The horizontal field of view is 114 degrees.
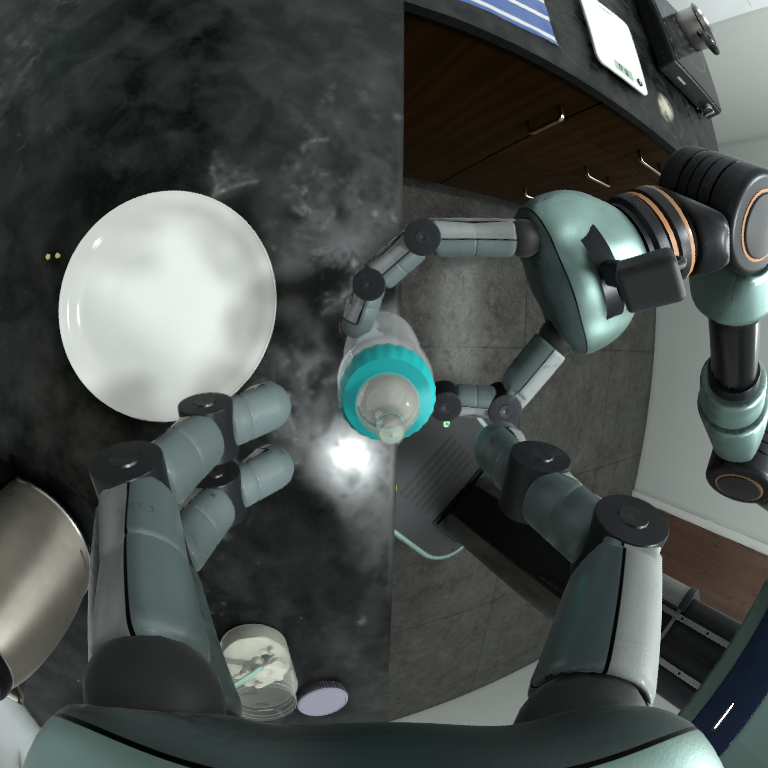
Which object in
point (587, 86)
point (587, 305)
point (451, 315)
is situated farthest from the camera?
point (451, 315)

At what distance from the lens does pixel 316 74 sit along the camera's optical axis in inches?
12.11

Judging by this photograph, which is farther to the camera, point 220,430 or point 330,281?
point 330,281

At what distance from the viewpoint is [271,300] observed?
1.040 feet

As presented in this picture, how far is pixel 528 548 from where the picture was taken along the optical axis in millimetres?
806

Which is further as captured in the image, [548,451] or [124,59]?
[124,59]

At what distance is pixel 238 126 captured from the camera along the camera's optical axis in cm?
29.3

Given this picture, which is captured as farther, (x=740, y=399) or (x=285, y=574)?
(x=285, y=574)

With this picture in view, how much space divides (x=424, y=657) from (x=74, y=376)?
6.143 feet

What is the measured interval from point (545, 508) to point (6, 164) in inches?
19.39

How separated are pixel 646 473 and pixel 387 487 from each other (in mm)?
2170

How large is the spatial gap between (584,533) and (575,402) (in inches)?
67.80

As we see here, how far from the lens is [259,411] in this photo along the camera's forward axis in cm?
10.9

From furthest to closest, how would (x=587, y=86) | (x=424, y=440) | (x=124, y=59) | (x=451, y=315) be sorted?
1. (x=451, y=315)
2. (x=424, y=440)
3. (x=587, y=86)
4. (x=124, y=59)

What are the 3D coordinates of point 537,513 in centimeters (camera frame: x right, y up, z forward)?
(4.0, -3.3, 9.1)

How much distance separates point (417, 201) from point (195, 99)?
100.7 cm

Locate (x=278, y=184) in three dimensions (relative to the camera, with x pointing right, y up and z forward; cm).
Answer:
(-9.8, 18.6, 31.8)

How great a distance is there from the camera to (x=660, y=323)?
1.771m

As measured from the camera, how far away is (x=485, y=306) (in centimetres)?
133.2

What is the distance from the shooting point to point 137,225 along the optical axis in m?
0.268

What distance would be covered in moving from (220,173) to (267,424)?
11.75 inches

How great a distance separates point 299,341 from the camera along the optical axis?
35.0 centimetres

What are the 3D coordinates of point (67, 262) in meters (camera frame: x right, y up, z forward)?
(-0.285, 0.109, 0.255)
